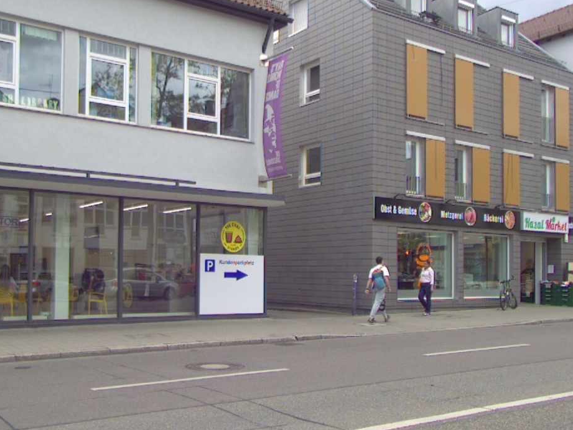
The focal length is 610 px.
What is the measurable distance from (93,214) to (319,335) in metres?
9.04

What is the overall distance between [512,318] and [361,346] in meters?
8.66

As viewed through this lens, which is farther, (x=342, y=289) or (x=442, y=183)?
(x=442, y=183)

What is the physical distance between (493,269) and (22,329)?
59.7 ft

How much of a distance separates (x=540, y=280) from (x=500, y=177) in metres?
4.87

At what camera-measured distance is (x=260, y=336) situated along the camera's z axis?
40.4 ft

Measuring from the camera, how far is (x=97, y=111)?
46.0 feet

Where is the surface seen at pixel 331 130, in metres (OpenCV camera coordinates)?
(1.40, -2.60, 20.68)

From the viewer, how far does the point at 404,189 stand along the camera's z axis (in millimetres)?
20298

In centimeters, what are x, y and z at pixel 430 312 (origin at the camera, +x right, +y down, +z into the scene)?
(406, 272, 1851)

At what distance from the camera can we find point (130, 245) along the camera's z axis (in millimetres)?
18774

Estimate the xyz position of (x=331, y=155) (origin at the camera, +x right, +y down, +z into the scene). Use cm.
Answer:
(138, -186, 2073)

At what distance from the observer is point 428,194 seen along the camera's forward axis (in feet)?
69.4

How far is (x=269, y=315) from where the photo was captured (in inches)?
634

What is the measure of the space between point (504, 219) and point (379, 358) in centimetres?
1582

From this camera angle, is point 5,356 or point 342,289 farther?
point 342,289

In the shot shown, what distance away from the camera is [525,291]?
1039 inches

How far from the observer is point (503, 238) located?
79.1 ft

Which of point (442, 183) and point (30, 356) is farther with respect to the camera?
point (442, 183)

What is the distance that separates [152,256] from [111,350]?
9.71m

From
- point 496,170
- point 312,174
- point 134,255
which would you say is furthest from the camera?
point 312,174

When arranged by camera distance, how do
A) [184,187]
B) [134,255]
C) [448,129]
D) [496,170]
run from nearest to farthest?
[184,187], [134,255], [448,129], [496,170]

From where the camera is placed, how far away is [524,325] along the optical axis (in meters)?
15.4
